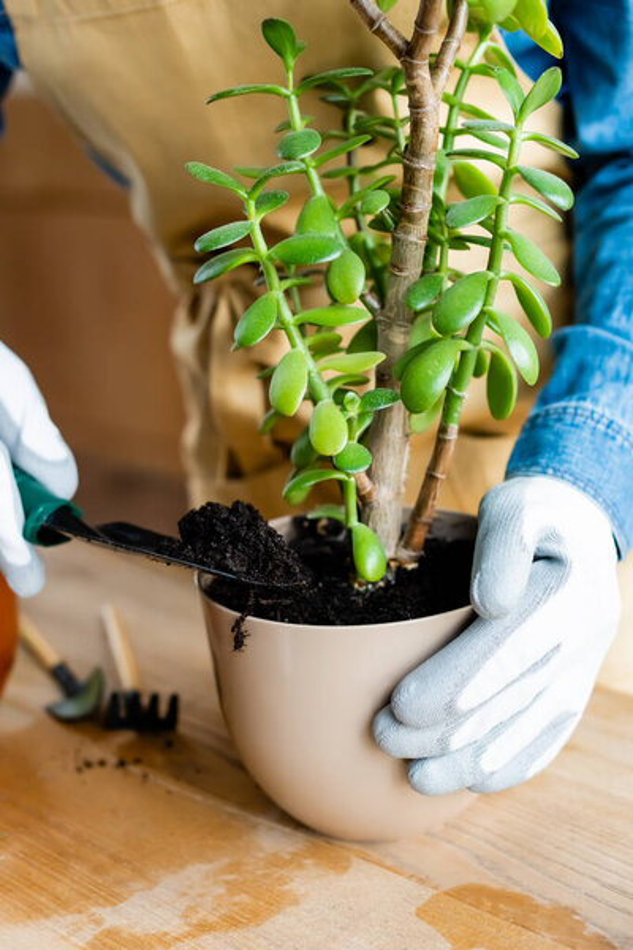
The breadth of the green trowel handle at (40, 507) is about 1 in.
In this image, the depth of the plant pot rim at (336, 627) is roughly 30 in.
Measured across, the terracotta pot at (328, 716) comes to 7 in.
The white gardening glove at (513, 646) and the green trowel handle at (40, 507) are 11 in apart.
